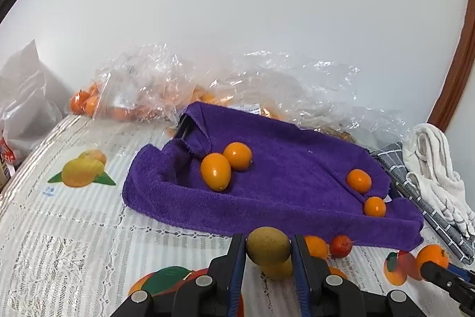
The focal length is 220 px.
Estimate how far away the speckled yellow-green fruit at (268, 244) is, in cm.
12.6
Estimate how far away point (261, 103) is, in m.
0.359
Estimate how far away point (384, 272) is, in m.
0.205
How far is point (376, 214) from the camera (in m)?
0.254
